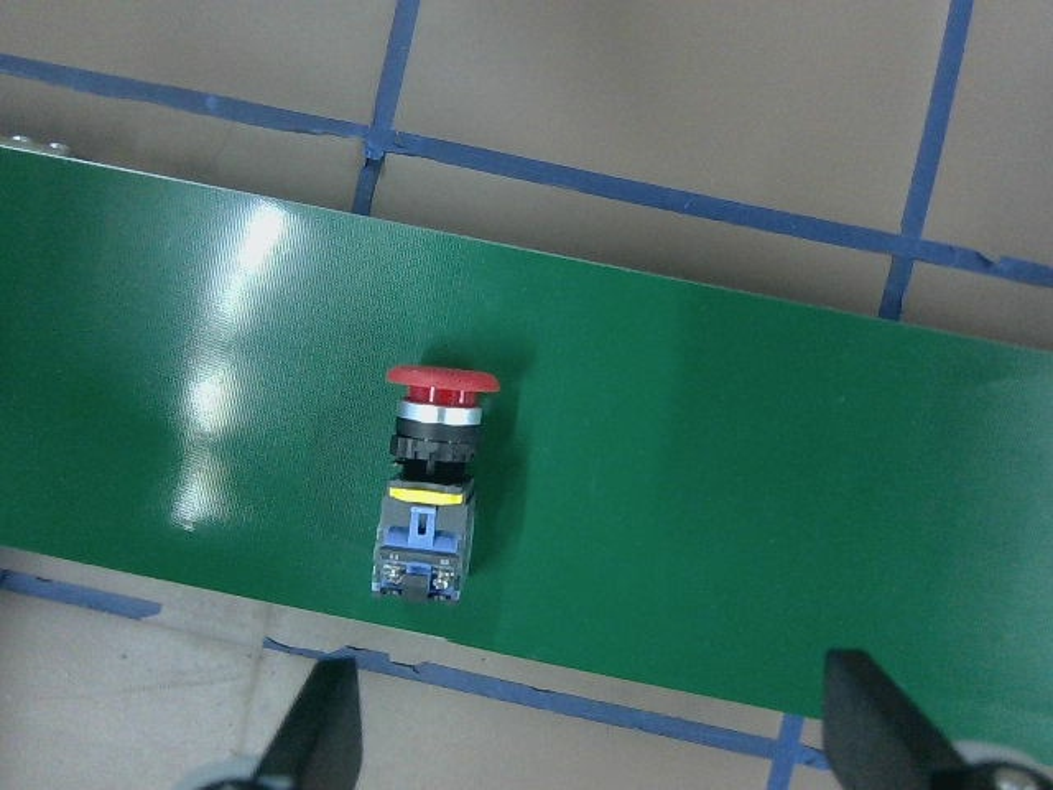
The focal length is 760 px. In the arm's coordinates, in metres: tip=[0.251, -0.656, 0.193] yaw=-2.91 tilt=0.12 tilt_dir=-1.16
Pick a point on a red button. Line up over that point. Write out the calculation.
Red button: pixel (435, 486)
Spot straight below the gripper: (572, 554)
Offset right in the picture: about -0.048 m
Offset up in the picture: about 0.029 m
Picture right, in the arm's axes = (cos(yaw), sin(yaw)) = (cos(-2.91), sin(-2.91)) = (-0.973, -0.230)
Picture up, in the arm's axes = (-sin(yaw), cos(yaw)) = (0.230, -0.973)
Move = offset right * picture right + offset up * picture up = -0.048 * (-0.973, -0.230) + 0.029 * (0.230, -0.973) = (0.053, -0.017) m
Target = tip + move = (0.251, -0.656) + (0.053, -0.017) = (0.304, -0.673) m
Length of the move = sqrt(0.053^2 + (-0.017)^2) = 0.056 m
Already lined up (within 0.02 m)? 0.056 >= 0.02, so no
